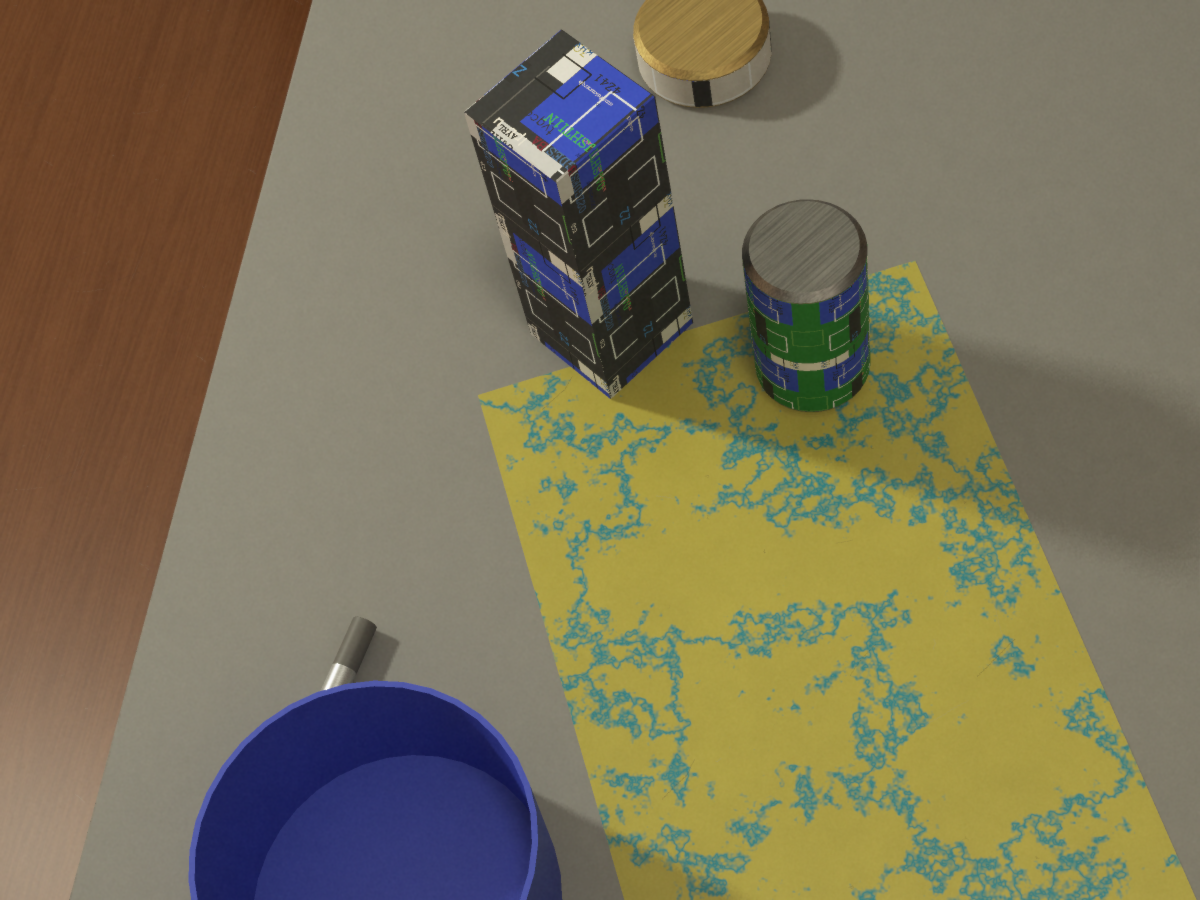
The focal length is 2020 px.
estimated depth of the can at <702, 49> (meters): 1.247
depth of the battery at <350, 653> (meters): 1.103
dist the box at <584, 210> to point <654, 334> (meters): 0.155
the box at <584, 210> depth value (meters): 1.026
